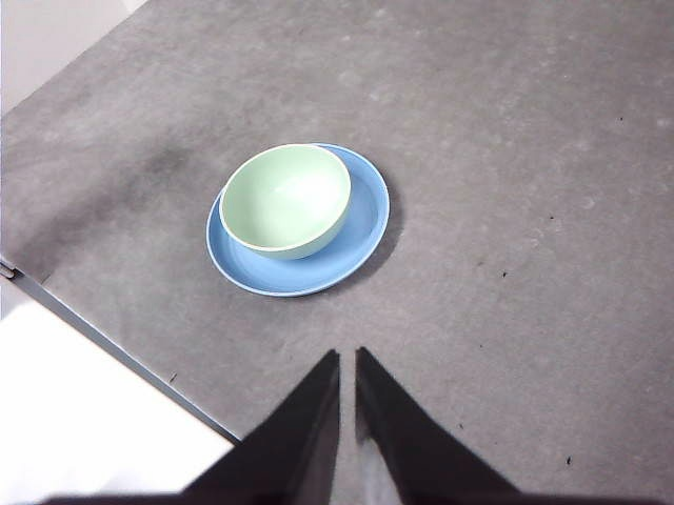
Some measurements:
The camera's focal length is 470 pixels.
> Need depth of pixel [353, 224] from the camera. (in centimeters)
I'd estimate 50.3 cm.
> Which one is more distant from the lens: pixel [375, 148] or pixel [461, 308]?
I think pixel [375, 148].
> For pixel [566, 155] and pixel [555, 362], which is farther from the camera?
It would be pixel [566, 155].
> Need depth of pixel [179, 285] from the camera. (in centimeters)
I'd estimate 51.2 cm.
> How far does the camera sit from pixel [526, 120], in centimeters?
About 55.0 cm from the camera.
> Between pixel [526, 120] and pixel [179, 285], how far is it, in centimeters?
Just about 43.1 cm.
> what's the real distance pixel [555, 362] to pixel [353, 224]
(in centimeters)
23.1 cm
